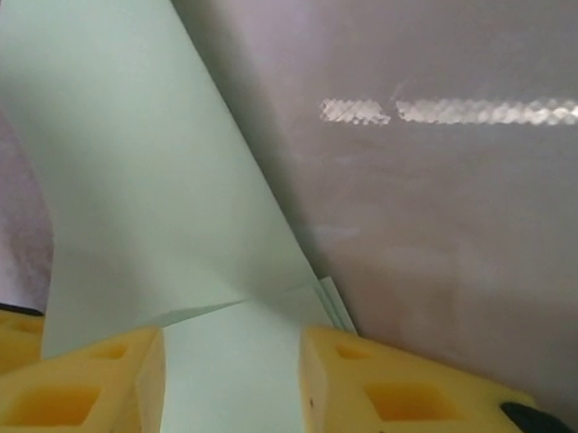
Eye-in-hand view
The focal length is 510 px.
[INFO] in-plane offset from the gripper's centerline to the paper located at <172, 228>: 14 millimetres to the left / 9 millimetres up.
